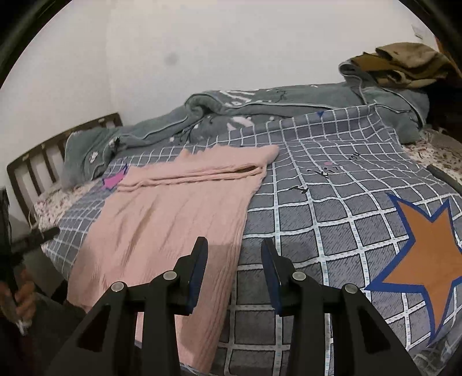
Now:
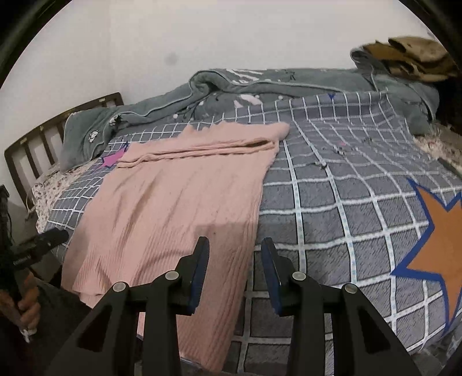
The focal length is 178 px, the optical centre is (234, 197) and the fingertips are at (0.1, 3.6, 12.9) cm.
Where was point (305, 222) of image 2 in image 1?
[283, 244]
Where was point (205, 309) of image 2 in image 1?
[195, 316]
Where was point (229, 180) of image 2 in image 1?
[218, 206]
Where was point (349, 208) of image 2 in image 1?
[326, 230]
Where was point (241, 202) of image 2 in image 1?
[227, 227]
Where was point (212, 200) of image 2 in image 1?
[202, 225]
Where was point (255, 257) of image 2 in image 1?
[238, 276]
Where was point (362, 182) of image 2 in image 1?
[341, 203]
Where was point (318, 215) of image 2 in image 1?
[295, 237]
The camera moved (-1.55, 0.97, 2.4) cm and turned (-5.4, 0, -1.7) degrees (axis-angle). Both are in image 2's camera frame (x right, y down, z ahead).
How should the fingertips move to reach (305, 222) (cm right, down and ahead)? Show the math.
Match in image 1: (283, 244)
Lens distortion: too large to triangulate
Depth by eye ≈ 15.0 cm
Right of the camera ≈ 6.3 cm
Down from the camera ≈ 2.3 cm
From the fingertips = (right, down, depth) - fingertips = (6.3, 2.3, 15.0) - (0.1, 3.6, 12.9) = (6.2, -1.3, 2.1) cm
If I closed now, would that point be between the fingertips? no
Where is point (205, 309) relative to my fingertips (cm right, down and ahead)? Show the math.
Match in image 1: (195, 316)
Lens distortion: too large to triangulate
Depth by eye ≈ 11.0 cm
Right of the camera ≈ -2.2 cm
Down from the camera ≈ 8.2 cm
From the fingertips = (right, down, depth) - fingertips = (-2.2, 8.2, 11.0) - (0.1, 3.6, 12.9) = (-2.3, 4.6, -1.9) cm
If I closed now, would that point be between the fingertips? no
